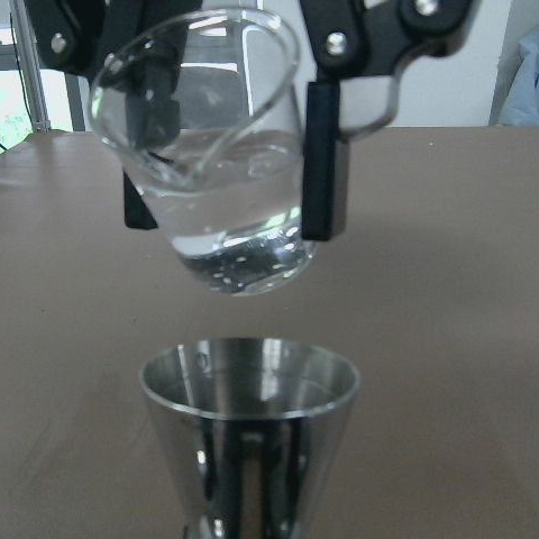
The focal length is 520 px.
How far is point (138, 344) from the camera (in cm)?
45.2
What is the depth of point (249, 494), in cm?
10.1
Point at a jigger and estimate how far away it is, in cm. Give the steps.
Position in the image: (250, 472)
Edge pixels: (158, 438), (340, 438)
Apparent size = 340 - 158 = 182 px
Real size ≈ 3.7 cm
Distance from the camera = focal length · real size / apparent size = 520 · 3.7 / 182 = 10.6 cm
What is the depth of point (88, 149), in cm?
107.8
